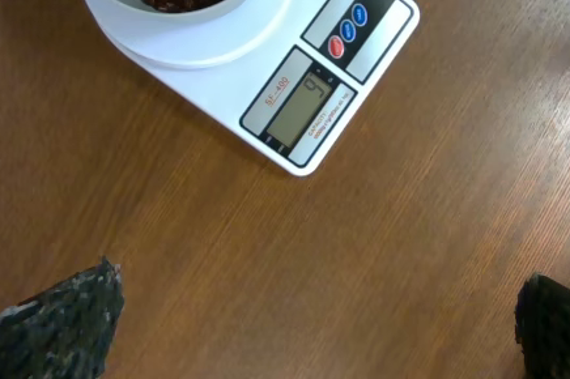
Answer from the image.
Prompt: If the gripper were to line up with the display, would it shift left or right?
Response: left

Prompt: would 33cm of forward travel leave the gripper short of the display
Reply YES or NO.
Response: NO

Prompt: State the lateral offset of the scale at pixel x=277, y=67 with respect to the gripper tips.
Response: 3.3cm to the left

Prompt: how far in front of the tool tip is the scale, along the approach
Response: 21.6cm

